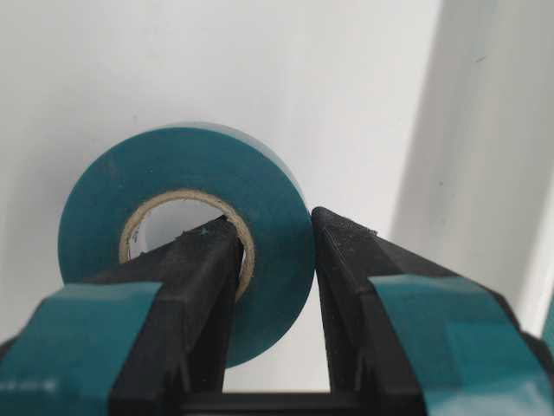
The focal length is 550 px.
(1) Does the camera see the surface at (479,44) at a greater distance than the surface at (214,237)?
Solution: Yes
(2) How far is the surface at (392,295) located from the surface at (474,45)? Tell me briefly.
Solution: Measured in 3D, the distance from the surface at (392,295) to the surface at (474,45) is 12.7 cm.
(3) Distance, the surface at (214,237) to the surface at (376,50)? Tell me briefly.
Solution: The distance from the surface at (214,237) to the surface at (376,50) is 9.7 cm.
